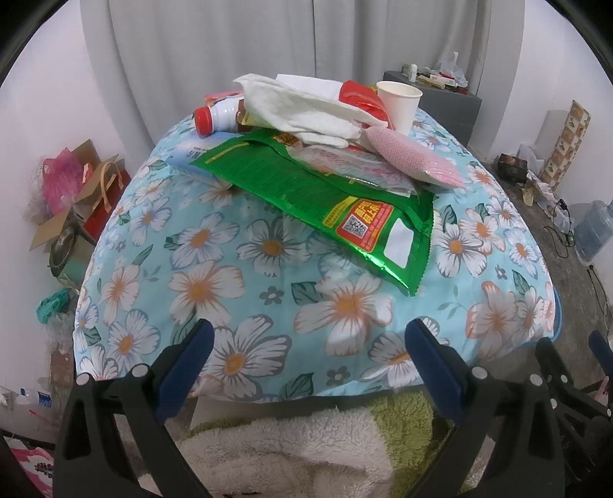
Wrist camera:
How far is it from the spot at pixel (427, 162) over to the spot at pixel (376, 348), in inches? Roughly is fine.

I'd say 7 in.

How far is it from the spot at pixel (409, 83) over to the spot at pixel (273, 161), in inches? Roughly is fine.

I'd say 47 in.

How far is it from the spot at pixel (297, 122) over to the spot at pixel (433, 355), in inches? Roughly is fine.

I'd say 10 in.

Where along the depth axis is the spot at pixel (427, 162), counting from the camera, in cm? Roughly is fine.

About 19 cm from the camera.

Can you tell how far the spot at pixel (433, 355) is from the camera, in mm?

About 79 mm from the camera.

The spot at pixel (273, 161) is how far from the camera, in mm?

About 213 mm from the camera.

